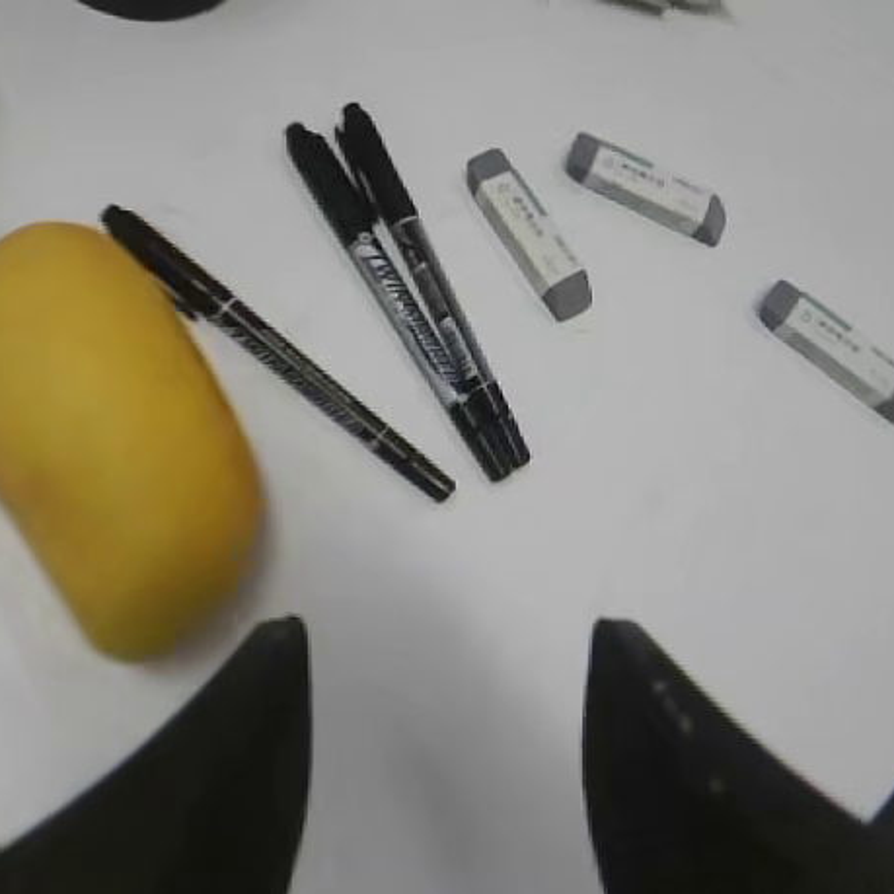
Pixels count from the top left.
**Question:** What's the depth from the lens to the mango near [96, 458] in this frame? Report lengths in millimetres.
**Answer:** 226 mm.

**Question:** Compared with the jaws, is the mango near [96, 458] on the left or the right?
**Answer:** Left, that's it.

